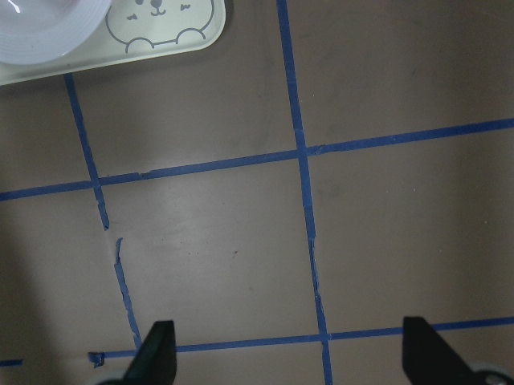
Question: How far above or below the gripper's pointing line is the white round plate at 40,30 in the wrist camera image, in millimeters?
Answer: up: 203 mm

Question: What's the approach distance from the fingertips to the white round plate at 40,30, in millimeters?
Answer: 255 mm

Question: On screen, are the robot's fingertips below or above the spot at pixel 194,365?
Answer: above

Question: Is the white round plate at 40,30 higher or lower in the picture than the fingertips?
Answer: higher

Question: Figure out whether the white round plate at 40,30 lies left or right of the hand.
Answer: left

